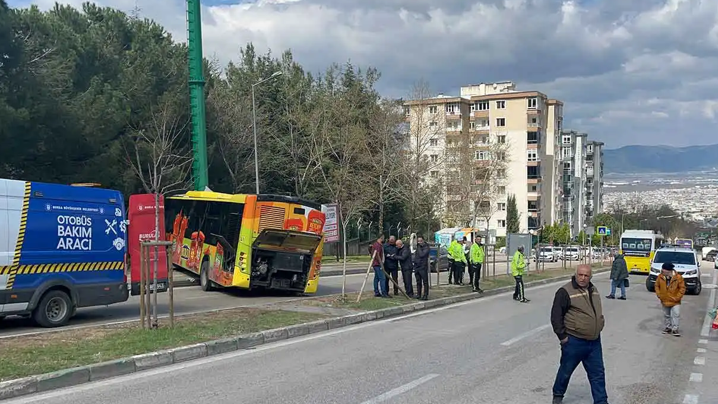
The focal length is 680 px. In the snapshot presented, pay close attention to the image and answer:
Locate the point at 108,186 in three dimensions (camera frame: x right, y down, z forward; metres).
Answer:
(-11.54, -0.73, 31.18)

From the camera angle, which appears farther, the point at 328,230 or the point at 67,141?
the point at 67,141

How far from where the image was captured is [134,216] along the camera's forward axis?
15.4m

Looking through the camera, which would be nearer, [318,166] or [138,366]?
[138,366]

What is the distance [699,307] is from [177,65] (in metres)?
28.4

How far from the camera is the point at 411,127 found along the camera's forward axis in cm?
5060

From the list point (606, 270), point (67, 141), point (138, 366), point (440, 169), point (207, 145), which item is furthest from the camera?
point (440, 169)

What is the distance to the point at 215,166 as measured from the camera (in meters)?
40.9

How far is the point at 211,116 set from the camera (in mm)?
40273

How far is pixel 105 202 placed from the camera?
13874mm

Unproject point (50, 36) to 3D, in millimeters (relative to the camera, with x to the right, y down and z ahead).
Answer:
(-13671, -7336, 30025)

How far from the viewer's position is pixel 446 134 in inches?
2240

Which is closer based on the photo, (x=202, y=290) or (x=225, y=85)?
(x=202, y=290)

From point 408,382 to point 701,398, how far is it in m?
3.57

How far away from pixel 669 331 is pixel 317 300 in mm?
8547

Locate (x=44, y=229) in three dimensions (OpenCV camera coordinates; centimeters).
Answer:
(-580, 51, 1249)

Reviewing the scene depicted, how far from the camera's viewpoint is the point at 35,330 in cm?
1240

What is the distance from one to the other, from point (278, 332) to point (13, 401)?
5.50 meters

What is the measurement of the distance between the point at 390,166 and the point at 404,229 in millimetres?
9707

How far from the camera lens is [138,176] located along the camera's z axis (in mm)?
32610

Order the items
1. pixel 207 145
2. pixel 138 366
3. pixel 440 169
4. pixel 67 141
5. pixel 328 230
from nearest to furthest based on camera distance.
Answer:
1. pixel 138 366
2. pixel 328 230
3. pixel 67 141
4. pixel 207 145
5. pixel 440 169

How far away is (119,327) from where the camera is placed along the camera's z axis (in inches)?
483

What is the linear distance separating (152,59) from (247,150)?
12093 mm
